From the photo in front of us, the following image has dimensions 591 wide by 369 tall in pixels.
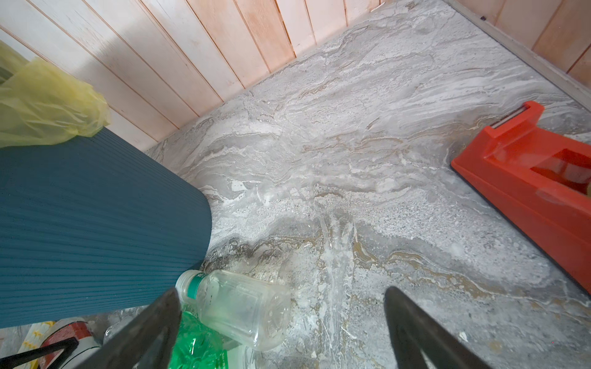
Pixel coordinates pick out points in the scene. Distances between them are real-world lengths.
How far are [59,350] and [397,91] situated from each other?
2.015 ft

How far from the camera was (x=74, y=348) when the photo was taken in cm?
30.4

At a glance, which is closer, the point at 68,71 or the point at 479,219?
the point at 479,219

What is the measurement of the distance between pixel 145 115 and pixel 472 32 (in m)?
0.65

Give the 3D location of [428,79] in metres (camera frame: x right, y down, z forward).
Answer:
(0.210, -0.136, 0.293)

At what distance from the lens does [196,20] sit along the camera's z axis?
0.39 m

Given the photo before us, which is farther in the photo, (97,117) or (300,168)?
(300,168)

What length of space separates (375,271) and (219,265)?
222 millimetres

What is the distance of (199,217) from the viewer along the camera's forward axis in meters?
0.33

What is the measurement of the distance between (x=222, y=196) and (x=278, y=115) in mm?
175

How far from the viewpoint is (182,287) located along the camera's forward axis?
0.28m

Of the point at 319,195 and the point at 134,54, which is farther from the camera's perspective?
the point at 134,54

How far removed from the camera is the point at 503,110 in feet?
0.79

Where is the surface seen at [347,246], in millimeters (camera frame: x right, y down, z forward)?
(81, 76, 254)

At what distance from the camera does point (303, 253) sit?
0.27 metres

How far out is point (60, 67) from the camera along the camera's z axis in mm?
399

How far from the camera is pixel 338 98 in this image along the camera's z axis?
0.35 meters
